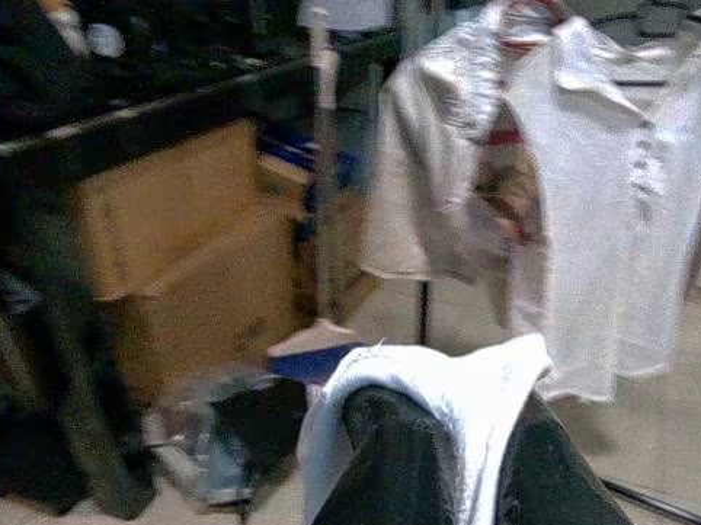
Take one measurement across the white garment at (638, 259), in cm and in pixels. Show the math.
Real size ≈ 48.8 cm
Opposite edges: (634, 50), (641, 374)
Size in the image = √((641 − 634)² + (374 − 50)²) = 324 px
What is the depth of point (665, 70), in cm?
72.8
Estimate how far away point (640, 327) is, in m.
0.926
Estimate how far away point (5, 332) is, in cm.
106.7
